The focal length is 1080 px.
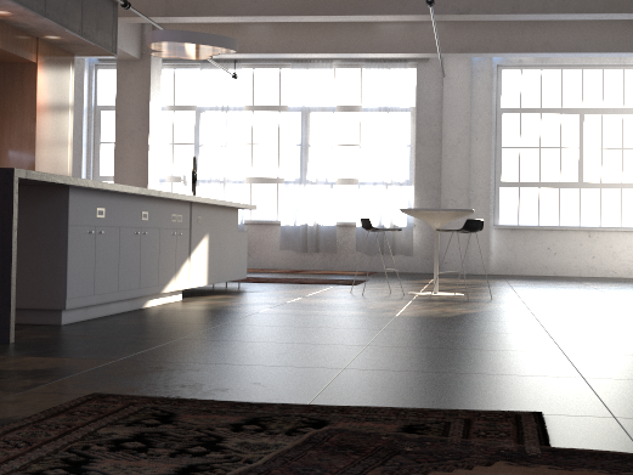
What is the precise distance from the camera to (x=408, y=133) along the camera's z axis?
19.3m

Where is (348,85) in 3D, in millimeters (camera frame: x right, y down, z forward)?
(573, -2769, 19563)

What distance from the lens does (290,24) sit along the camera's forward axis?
662 inches

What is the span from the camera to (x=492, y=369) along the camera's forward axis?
16.9ft

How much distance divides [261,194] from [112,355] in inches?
569

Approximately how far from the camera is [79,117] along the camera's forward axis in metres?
19.9

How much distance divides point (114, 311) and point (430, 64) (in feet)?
40.1

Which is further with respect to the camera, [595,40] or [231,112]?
[231,112]

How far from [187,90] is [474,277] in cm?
653

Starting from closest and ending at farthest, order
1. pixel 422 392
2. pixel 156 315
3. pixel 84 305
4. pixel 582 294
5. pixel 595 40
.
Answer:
pixel 422 392, pixel 84 305, pixel 156 315, pixel 582 294, pixel 595 40

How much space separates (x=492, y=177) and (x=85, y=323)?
13.0m

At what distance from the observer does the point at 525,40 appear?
1630 cm

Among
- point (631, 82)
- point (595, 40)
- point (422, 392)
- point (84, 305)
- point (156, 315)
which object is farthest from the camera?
point (631, 82)

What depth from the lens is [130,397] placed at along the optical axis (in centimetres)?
396

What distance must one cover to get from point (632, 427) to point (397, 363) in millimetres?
1807

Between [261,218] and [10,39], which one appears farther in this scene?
[261,218]

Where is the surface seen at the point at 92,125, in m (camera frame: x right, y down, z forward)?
(-4.20, -2.10, 20.20)

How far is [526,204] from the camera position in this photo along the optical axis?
19.3m

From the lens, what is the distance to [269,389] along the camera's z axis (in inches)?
171

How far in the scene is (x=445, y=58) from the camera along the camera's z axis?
19.1 m

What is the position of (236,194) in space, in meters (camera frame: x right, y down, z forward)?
(-1.46, -0.78, 19.63)

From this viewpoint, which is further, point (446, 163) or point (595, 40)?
point (446, 163)

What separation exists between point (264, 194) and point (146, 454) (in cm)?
1693
